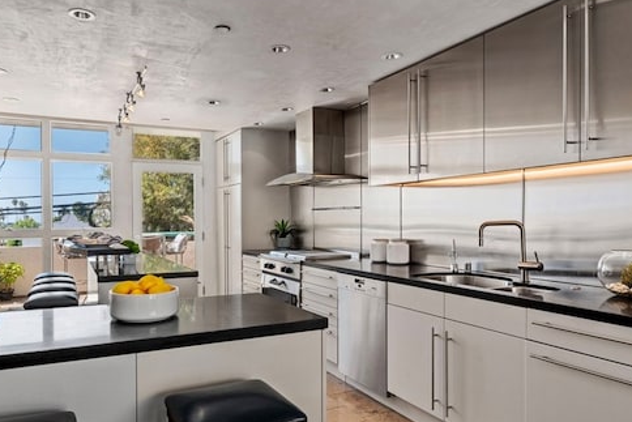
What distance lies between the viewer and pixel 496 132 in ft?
8.80

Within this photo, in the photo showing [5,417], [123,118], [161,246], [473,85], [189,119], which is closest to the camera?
[5,417]

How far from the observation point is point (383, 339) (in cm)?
313

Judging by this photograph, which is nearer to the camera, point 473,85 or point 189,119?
point 473,85

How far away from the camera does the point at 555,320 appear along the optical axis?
2.04 meters

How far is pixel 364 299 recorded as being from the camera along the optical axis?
3300 millimetres

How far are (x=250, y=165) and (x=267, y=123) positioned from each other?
0.61 meters

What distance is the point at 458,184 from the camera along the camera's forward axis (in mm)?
3389

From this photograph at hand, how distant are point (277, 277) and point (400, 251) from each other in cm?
141

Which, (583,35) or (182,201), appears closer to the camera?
(583,35)

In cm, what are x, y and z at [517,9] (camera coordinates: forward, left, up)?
(241, -108, 108)

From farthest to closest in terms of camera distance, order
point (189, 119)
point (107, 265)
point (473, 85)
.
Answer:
point (189, 119)
point (107, 265)
point (473, 85)

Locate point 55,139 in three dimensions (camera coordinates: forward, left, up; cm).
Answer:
(556, 340, 94)

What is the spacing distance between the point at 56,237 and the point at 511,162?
5365 mm

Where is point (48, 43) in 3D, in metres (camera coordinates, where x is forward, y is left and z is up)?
(2.71, 1.71, 1.07)

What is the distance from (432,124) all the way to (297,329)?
1.97m

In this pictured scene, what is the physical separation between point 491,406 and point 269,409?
1.50 metres

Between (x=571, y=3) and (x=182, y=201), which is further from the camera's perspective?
(x=182, y=201)

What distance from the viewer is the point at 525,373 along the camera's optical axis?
220 centimetres

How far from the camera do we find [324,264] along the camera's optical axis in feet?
12.6

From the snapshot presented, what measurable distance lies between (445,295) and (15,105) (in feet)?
14.6

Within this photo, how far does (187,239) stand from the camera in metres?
6.25

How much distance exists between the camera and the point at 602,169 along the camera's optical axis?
245 centimetres
